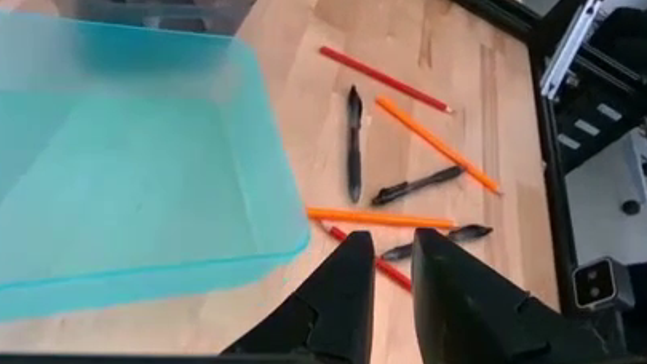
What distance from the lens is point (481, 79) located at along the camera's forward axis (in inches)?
26.43

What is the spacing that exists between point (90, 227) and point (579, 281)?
1.450 feet

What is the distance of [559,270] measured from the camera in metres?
0.537

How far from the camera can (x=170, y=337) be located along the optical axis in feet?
1.101

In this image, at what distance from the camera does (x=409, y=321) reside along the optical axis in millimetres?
422

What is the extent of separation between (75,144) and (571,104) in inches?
29.58

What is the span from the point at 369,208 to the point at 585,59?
1.799ft

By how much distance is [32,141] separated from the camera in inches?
14.29

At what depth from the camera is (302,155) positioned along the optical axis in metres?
0.465

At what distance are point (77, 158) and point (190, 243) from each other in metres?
0.100

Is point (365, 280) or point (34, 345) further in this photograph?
point (34, 345)

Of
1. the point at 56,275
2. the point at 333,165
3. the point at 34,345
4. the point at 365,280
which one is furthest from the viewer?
the point at 333,165

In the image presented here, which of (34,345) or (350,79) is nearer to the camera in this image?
(34,345)

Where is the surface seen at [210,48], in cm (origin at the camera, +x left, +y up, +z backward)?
(8.8, 10.4, -40.1)

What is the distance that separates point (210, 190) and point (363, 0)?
1.180ft

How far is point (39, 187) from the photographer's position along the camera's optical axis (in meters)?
0.348

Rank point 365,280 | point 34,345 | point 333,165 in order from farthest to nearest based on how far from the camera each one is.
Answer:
point 333,165 → point 34,345 → point 365,280

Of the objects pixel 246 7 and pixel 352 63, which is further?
pixel 352 63

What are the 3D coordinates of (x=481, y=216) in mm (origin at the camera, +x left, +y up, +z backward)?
(-162, -35, -528)

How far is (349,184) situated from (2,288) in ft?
0.937

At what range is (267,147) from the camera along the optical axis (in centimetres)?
38.1

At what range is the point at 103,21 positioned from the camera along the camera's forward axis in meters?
0.358

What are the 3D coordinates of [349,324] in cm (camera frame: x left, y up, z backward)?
(-0.3, -1.8, -6.5)
